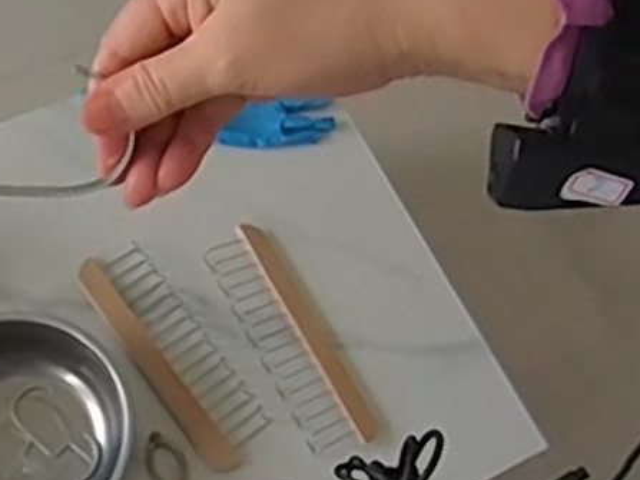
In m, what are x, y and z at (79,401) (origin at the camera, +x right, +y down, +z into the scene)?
(-0.245, 0.165, 0.979)

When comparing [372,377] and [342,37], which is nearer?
[342,37]

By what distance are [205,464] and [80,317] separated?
0.20 metres

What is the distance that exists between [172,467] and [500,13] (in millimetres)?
750

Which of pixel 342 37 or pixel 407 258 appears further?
pixel 407 258

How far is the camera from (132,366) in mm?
1008

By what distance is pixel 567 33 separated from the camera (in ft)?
1.05

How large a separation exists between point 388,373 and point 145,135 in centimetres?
72.1

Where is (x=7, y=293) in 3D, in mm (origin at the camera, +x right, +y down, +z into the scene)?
(-336, 57, 1030)

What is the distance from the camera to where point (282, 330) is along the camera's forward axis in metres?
1.04

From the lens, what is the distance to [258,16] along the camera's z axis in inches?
12.64

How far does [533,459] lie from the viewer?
1033 millimetres

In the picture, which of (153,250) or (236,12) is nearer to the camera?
(236,12)

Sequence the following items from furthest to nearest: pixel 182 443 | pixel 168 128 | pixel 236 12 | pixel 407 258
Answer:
1. pixel 407 258
2. pixel 182 443
3. pixel 168 128
4. pixel 236 12

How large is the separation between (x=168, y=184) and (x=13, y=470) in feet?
2.25

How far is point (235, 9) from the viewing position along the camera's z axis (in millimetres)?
324

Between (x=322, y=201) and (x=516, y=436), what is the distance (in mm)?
331

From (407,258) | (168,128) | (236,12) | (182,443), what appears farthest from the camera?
(407,258)

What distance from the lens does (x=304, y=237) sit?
108.2cm

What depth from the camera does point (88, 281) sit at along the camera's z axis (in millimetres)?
1023

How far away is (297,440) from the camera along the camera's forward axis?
100.6cm

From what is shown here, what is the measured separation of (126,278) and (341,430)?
281 millimetres

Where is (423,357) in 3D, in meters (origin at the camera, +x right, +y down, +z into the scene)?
(0.112, 0.128, 1.062)
